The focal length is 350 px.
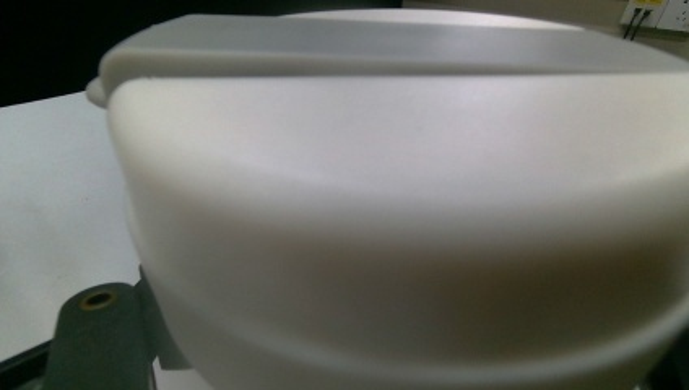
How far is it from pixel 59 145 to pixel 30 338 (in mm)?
190

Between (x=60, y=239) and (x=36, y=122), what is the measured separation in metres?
0.19

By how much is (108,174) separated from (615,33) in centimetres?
130.6

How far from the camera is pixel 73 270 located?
168 mm

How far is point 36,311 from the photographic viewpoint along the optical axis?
150 mm

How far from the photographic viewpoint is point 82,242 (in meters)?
0.18

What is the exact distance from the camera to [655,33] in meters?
0.96

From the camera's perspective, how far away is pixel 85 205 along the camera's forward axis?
210 millimetres

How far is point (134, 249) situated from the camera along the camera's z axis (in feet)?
0.59

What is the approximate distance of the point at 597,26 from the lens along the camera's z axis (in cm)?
103.4

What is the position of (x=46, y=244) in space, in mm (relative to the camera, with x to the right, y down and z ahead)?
(-155, 26, 183)

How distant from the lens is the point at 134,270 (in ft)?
0.56

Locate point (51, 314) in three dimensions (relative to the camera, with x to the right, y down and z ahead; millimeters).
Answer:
(-124, 51, 149)

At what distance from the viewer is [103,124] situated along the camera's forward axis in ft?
1.00

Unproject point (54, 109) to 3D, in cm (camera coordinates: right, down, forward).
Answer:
(-27.4, -8.0, 33.2)

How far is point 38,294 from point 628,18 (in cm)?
135.7
